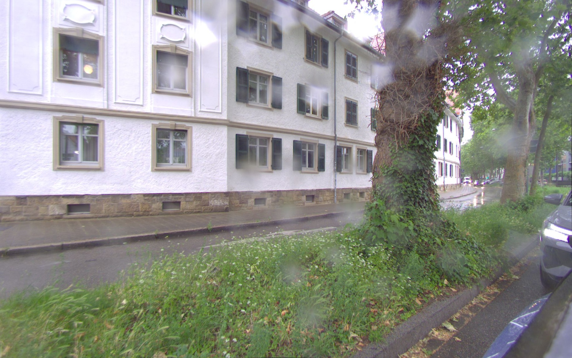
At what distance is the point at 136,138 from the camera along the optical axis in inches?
449

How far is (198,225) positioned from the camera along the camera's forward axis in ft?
30.8

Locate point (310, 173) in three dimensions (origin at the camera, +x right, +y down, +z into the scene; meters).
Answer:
(1.57, -0.11, 16.32)

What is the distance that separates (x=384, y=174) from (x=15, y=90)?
1206 cm

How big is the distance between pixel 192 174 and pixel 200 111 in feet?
8.34

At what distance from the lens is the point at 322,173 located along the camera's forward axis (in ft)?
55.7

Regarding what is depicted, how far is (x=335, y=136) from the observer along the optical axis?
17.6 meters

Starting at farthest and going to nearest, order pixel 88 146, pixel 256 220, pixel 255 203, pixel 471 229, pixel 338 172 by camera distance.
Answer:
pixel 338 172
pixel 255 203
pixel 88 146
pixel 256 220
pixel 471 229

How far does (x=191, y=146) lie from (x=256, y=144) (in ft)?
10.6

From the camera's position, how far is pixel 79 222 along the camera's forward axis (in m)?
9.67

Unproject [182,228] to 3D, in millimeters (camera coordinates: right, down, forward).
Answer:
(-3002, 1522, 8909)

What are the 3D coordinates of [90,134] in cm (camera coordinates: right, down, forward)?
(-710, -145, 1093)

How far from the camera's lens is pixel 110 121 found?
11.0m

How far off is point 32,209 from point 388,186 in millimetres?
11457

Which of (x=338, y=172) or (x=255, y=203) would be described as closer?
(x=255, y=203)

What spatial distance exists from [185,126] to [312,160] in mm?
7701

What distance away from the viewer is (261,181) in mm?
14152

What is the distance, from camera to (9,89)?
9.84 meters

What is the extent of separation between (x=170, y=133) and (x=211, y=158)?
190cm

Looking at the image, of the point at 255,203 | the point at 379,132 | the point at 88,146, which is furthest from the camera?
the point at 255,203

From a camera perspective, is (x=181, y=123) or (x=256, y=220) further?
(x=181, y=123)

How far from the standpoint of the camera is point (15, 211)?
9813 mm

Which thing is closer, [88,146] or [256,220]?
[256,220]
